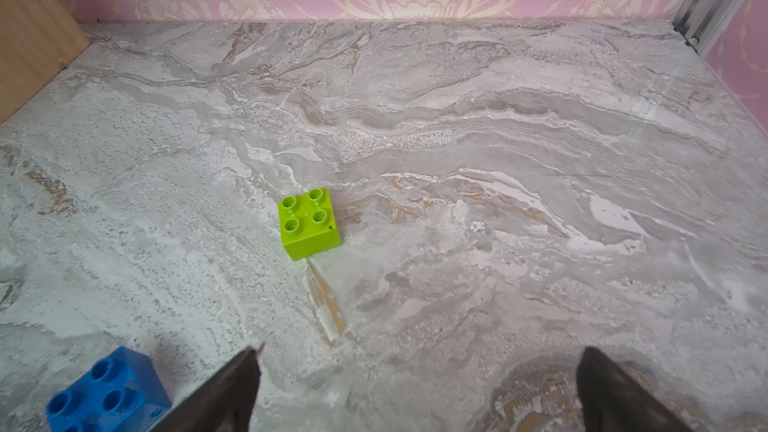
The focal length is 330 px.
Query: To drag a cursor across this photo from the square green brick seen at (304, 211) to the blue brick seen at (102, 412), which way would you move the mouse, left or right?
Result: Left
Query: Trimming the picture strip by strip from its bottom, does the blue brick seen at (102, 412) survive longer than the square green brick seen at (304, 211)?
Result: No
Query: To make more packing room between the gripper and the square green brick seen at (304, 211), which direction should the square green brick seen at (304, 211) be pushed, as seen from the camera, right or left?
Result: Left
